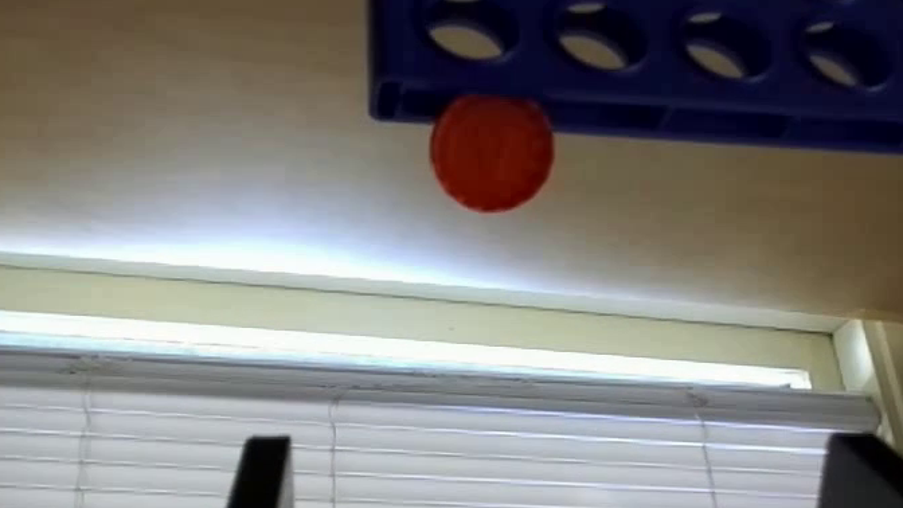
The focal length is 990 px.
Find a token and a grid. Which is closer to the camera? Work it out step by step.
Token: at (491, 153), depth ≈ 24.3 cm
Grid: at (770, 6), depth ≈ 27.2 cm
Compare the depths: 24.3 < 27.2
Closer to the camera: token
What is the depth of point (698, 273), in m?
0.821
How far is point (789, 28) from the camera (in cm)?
26.8
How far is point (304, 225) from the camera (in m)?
0.747
